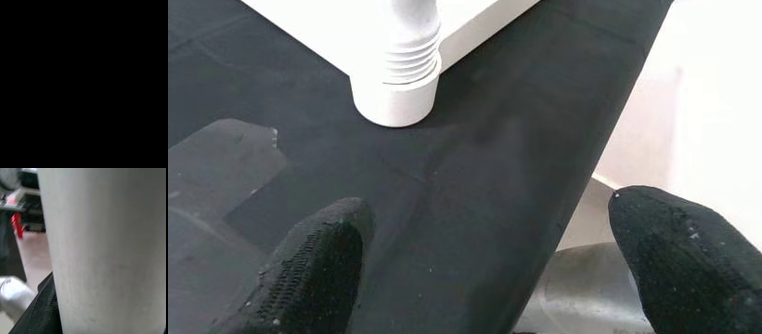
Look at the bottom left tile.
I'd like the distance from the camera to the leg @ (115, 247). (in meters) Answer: ~0.045 m.
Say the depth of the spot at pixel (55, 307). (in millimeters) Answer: ~66 mm.
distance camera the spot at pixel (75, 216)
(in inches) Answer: ~1.8 in.
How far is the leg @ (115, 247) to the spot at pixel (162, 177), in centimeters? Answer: ~2.4 cm.
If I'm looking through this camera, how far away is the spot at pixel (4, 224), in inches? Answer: ~6.9 in.
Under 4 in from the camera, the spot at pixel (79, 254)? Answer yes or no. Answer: Yes.
